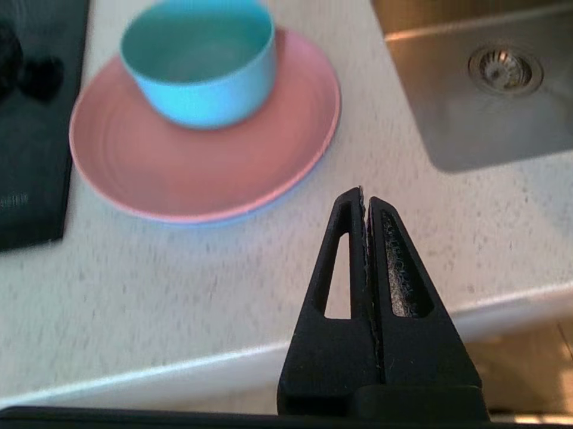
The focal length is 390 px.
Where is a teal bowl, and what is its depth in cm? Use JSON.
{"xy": [199, 59], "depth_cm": 32.9}
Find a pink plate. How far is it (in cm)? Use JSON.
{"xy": [149, 173], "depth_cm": 28.2}
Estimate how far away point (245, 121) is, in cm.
30.8
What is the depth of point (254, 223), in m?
0.285
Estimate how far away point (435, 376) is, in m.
0.074
